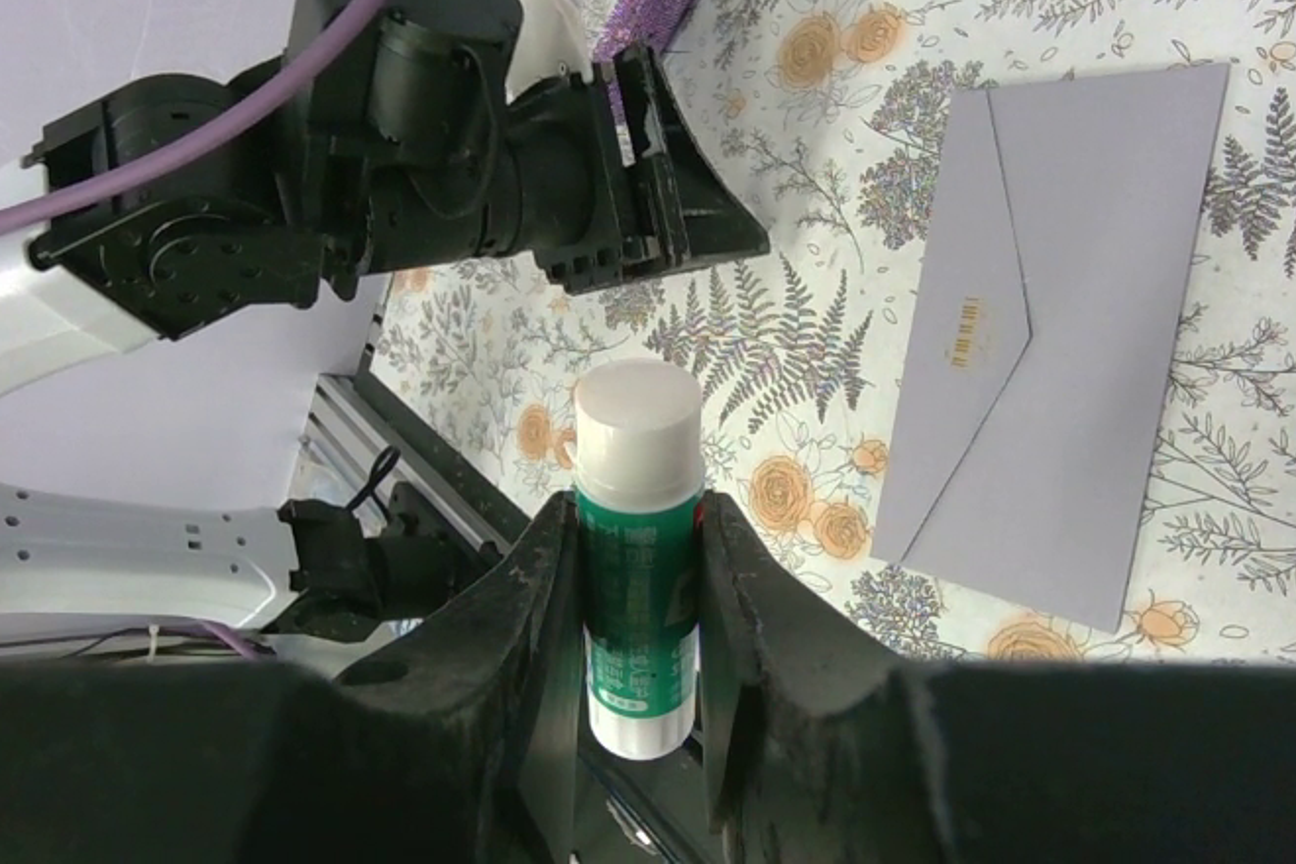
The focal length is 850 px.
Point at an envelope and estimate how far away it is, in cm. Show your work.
Pixel: (1075, 158)
Edge pixels: (990, 593), (1091, 79)
Apparent size = sqrt((1091 - 990)^2 + (593 - 79)^2) = 524 px
Physical size ≈ 22.0 cm
Depth = focal length * physical size / apparent size = 850 * 22.0 / 524 = 35.7 cm
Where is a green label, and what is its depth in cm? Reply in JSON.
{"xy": [641, 544], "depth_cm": 12.2}
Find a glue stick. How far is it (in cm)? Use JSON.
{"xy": [635, 393], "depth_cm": 11.7}
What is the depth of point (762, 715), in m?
0.071
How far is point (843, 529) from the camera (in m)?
0.417
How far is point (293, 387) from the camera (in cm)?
85.6
